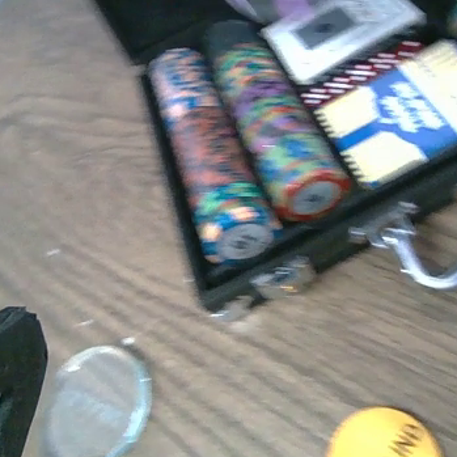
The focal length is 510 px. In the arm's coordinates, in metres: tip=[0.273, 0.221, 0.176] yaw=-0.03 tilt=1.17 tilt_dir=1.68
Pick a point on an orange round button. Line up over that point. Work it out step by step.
Orange round button: at (379, 436)
Spot straight below the gripper: below the image
Error right in the image ≈ -0.005 m
Error up in the image ≈ 0.015 m
Image right, in the arm's axes = (cos(yaw), sin(yaw)) = (cos(-0.03), sin(-0.03)) = (1.000, -0.030)
Image up, in the arm's axes = (-sin(yaw), cos(yaw)) = (0.030, 1.000)
Move = error right × image right + error up × image up = -0.005 × (1.000, -0.030) + 0.015 × (0.030, 1.000) = (-0.005, 0.015) m
Target = tip + move = (0.273, 0.221) + (-0.005, 0.015) = (0.268, 0.236) m
Length of the move = √((-0.005)² + 0.015²) = 0.016 m
Lined up already (within 0.02 m)? 0.016 < 0.02, so yes
